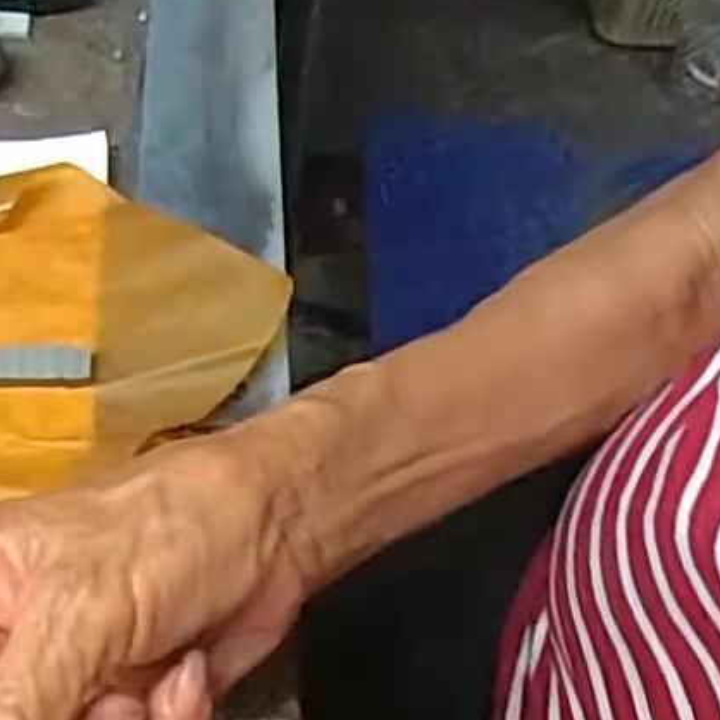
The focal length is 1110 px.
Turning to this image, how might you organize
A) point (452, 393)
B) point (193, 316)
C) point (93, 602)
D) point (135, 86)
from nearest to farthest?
1. point (93, 602)
2. point (452, 393)
3. point (193, 316)
4. point (135, 86)

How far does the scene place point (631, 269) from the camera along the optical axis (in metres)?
0.341

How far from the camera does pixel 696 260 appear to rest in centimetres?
34.8

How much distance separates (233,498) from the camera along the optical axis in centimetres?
24.0

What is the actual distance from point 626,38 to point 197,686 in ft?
4.925

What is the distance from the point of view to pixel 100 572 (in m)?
0.223

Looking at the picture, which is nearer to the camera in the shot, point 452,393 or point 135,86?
point 452,393

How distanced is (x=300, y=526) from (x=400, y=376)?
0.174ft

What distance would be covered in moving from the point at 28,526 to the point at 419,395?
106 millimetres

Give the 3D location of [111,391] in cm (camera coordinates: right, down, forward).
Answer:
(-7.7, 1.0, 33.9)

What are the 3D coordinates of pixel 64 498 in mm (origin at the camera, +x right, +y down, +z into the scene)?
(-65, 31, 241)

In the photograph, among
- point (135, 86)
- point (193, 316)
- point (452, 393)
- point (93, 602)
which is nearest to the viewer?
point (93, 602)

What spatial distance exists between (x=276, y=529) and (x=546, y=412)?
10.5cm

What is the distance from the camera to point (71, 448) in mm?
324

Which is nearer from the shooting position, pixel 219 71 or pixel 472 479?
pixel 472 479

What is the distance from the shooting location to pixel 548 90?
1.663 metres

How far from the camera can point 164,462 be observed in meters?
0.243

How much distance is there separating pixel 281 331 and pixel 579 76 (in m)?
1.436

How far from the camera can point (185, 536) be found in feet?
0.761

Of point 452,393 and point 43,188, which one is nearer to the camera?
point 452,393

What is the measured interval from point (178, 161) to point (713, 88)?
1.274 meters

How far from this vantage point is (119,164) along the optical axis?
413 millimetres

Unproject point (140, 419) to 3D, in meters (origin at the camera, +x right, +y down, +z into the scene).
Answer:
(-0.067, 0.018, 0.331)
